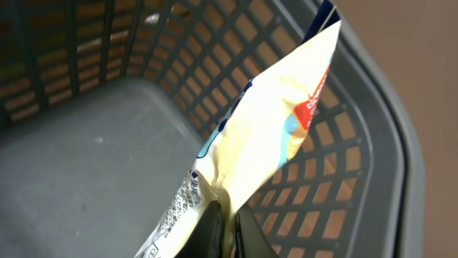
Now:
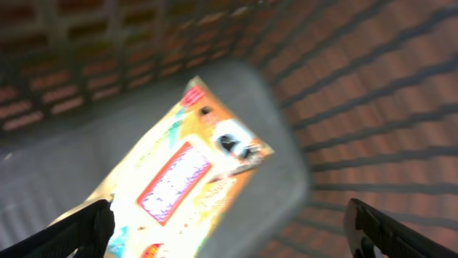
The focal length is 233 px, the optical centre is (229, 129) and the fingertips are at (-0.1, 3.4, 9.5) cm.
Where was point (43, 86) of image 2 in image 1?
out of view
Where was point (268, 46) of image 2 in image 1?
[160, 61]
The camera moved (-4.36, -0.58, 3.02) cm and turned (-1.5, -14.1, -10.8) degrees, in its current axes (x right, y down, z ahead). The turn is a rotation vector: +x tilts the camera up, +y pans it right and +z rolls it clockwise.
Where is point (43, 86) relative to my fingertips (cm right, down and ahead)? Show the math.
Match in image 1: out of view, so can't triangulate
Depth ≈ 18.0 cm
Right of the camera ≈ -14.6 cm
Down from the camera ≈ -3.4 cm
From the fingertips = (right, down, depth) - fingertips = (-14.6, -3.4, 18.0) - (-0.1, 3.4, 9.5) = (-14.5, -6.8, 8.5) cm
Between the fingers? no
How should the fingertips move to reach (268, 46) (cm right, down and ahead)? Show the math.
Match in image 1: (160, 61)
Lens distortion: small
With the camera's turn undone = (160, 61) rotated by (1.5, 14.1, 10.8) degrees = (233, 51)
Shift in x = 233 - 268 = -35 px
Pixels from centre = 233 - 229 = 4 px
Depth = (focal length * move right - pixels from centre * move ahead) / shift = (233 * (-4.36) - 4 * 3.02) / (-35) = (-1015.88 - 12.08) / (-35) = -1027.96 / (-35) = 29.4 cm
Right of the camera = (x - centre x) * depth / focal length = (268 - 229) * 29.4 / 233 = 4.9 cm
Down from the camera = (y - centre y) * depth / focal length = (46 - 129) * 29.4 / 233 = -10.5 cm
From the fingertips = (right, down, depth) - fingertips = (4.9, -10.5, 29.4) - (-0.1, 3.4, 9.5) = (5.0, -13.9, 19.9) cm
Between the fingers? no
